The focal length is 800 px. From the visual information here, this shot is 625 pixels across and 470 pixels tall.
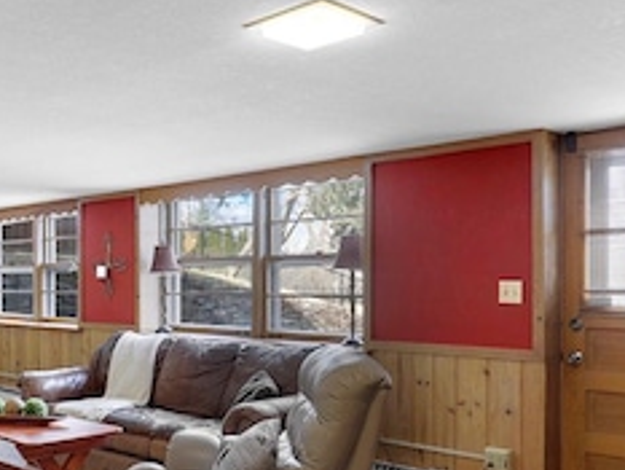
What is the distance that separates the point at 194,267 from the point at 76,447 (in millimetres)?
2439

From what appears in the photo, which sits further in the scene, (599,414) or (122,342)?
(122,342)

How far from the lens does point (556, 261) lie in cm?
447

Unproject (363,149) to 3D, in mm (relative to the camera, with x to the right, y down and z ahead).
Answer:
(261, -494, 4905)

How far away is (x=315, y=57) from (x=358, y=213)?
2.47 m

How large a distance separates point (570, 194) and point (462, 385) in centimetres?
114

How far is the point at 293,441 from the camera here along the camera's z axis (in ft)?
10.5

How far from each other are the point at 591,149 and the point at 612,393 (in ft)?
4.05

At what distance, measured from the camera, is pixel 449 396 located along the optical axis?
15.3 feet

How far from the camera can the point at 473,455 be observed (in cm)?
453

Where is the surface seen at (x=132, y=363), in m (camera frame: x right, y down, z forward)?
(-1.31, 0.94, 5.62)

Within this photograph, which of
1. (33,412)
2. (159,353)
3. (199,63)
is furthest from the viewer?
(159,353)

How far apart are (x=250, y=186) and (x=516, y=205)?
6.25 ft

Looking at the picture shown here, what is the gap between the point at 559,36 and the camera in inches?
110

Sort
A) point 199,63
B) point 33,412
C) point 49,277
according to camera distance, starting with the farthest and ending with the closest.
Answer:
1. point 49,277
2. point 33,412
3. point 199,63

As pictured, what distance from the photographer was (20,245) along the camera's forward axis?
311 inches

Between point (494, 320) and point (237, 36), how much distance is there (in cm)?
252

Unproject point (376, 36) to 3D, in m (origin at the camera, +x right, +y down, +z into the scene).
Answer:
(0.18, -0.62, 2.66)

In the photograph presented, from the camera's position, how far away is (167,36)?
2542mm

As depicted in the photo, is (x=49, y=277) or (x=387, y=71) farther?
(x=49, y=277)

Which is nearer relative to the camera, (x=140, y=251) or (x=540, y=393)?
(x=540, y=393)

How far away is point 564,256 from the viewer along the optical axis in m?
4.49

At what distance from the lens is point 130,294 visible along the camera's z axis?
644 centimetres
